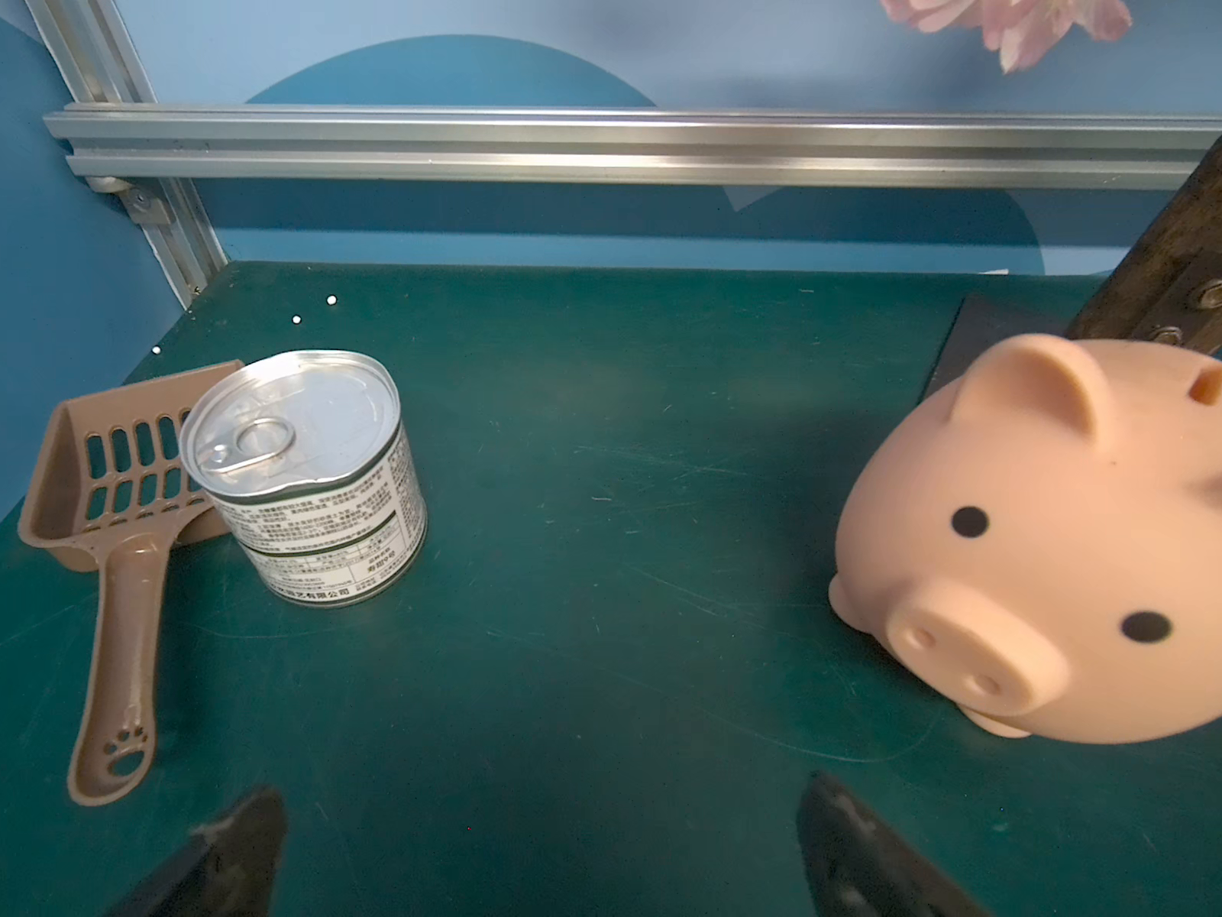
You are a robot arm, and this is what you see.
Would the centre of the photo get closer to the pink pig if the pink pig were nudged slightly rightward?
no
Does the pink pig lie within pixel columns 0 to width / 2?
no
